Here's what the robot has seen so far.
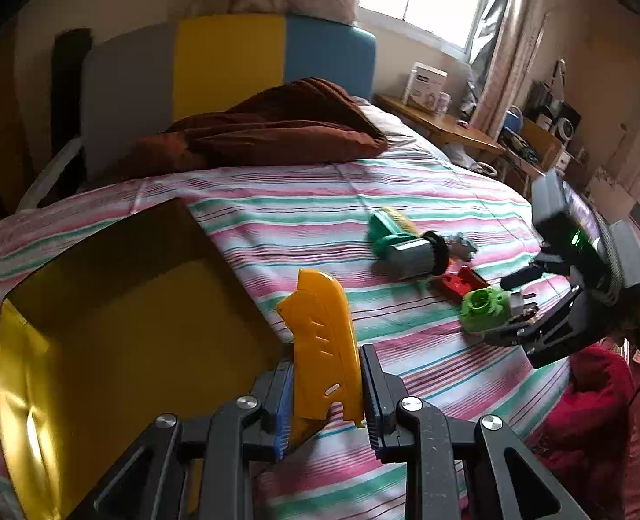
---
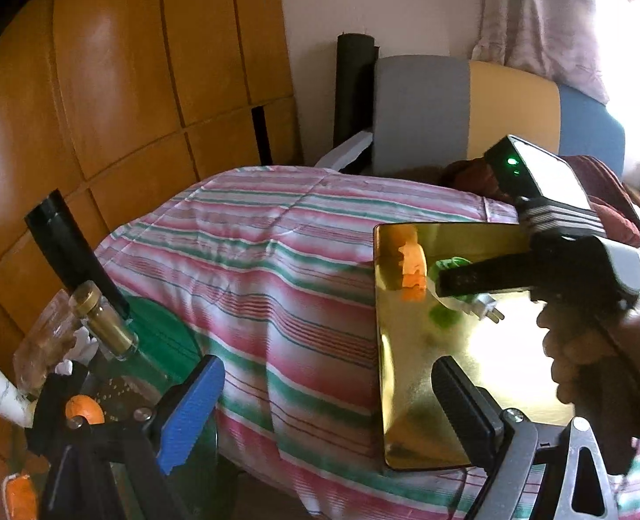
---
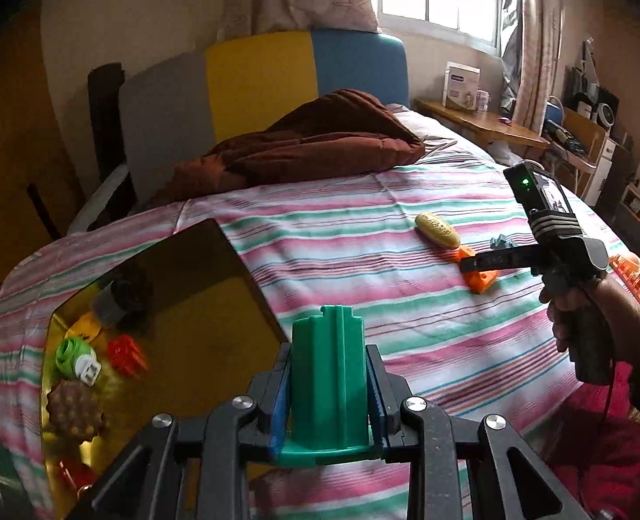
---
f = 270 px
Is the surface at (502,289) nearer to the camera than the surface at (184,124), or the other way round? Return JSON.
{"estimate": "surface at (502,289)"}
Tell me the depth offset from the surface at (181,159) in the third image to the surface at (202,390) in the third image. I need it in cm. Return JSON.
{"estimate_cm": -64.9}
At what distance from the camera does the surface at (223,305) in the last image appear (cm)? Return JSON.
{"estimate_cm": 27.7}
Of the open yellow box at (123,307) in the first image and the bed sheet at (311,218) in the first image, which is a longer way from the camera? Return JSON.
{"estimate": "bed sheet"}
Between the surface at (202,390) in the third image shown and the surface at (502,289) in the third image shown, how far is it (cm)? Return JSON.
{"estimate_cm": 35.3}
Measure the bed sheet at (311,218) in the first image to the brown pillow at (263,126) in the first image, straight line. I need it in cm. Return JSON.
{"estimate_cm": 24.1}
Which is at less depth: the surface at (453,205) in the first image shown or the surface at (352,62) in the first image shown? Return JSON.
{"estimate": "surface at (453,205) in the first image shown"}
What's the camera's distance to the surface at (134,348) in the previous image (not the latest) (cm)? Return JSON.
{"estimate_cm": 27.6}
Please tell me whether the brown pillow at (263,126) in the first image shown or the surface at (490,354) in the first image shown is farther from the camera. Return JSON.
{"estimate": "brown pillow at (263,126) in the first image shown"}
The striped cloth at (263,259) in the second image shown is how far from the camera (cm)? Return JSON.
{"estimate_cm": 37.1}
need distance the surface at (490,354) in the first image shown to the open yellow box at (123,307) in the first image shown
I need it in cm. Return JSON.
{"estimate_cm": 41.2}
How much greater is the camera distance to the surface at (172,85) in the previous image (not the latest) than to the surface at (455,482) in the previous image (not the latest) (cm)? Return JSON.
{"estimate_cm": 51.8}
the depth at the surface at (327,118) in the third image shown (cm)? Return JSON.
{"estimate_cm": 59.0}
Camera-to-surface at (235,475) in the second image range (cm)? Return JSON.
{"estimate_cm": 17.3}
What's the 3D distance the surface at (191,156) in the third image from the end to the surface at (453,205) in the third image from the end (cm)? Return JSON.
{"estimate_cm": 50.7}
